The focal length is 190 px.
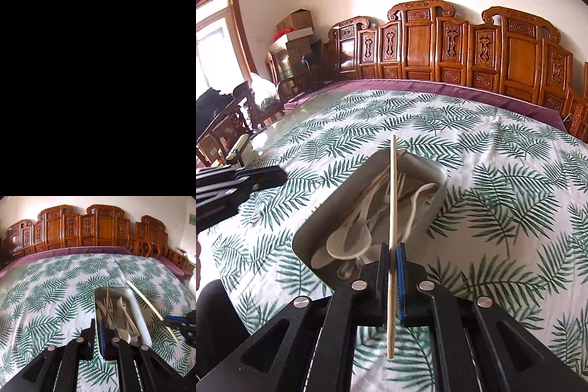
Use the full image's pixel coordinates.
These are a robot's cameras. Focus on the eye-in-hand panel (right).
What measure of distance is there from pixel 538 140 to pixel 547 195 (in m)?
0.21

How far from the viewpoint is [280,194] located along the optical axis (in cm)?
34.2

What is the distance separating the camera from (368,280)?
0.273ft

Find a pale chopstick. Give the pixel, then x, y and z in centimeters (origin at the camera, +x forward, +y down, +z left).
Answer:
[392, 187], at (15.3, -0.7, -0.1)

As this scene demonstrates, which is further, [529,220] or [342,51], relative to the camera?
[342,51]

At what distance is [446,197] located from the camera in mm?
278

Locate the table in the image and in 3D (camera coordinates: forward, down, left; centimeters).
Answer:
[514,180], at (28.2, -3.0, -22.0)

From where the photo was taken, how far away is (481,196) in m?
0.27

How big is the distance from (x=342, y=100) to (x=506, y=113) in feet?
1.99

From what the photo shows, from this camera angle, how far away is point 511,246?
0.21 meters

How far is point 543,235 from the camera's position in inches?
8.09

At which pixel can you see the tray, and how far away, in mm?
(321, 217), 234 mm

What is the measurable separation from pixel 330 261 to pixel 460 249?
0.17m

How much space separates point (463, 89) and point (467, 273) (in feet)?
3.56

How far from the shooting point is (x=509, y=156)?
0.32 meters

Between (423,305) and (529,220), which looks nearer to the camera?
(423,305)

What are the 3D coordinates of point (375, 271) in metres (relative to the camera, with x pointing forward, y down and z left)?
(0.091, 0.039, 0.009)

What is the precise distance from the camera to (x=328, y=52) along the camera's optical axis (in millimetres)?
1367

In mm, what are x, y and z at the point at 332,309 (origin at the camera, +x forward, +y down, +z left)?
(61, 44, 24)

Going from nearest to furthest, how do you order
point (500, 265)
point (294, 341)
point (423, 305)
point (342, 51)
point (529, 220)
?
point (294, 341), point (423, 305), point (500, 265), point (529, 220), point (342, 51)
